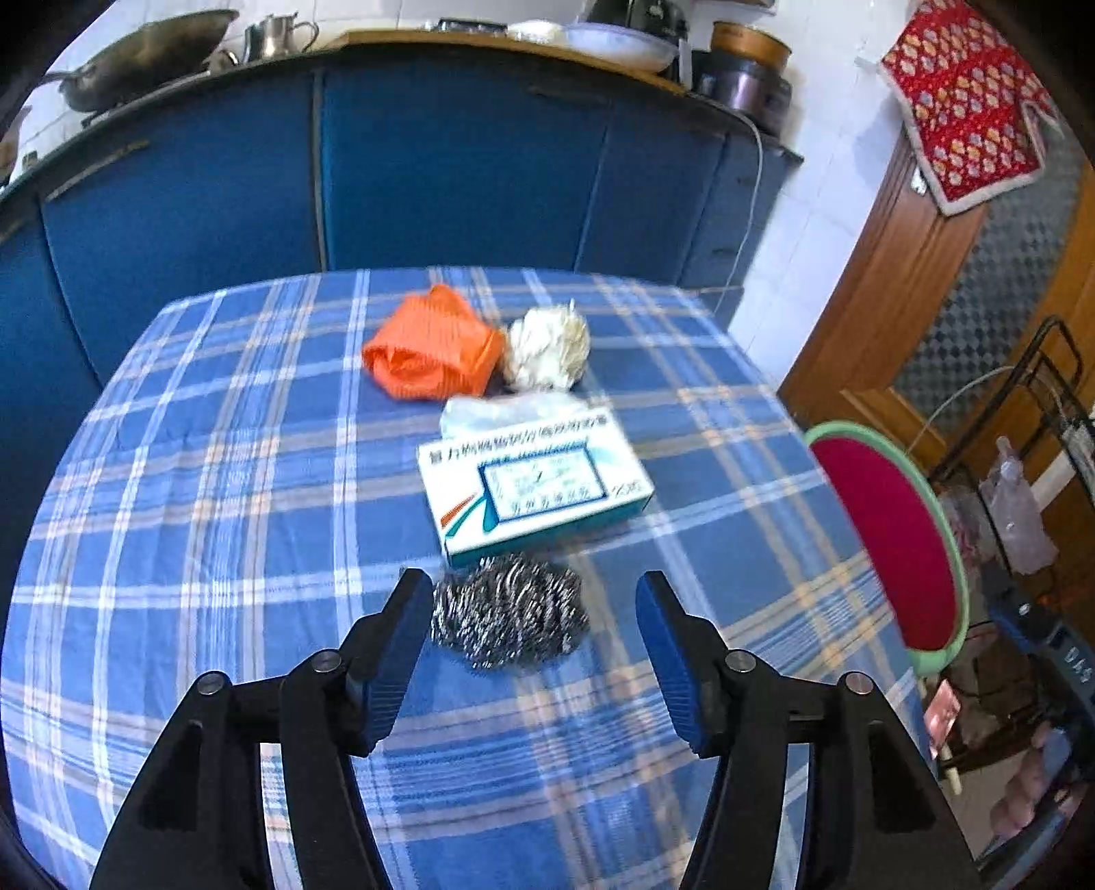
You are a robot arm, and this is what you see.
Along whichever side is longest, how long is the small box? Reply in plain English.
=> Estimated 8.8 centimetres.
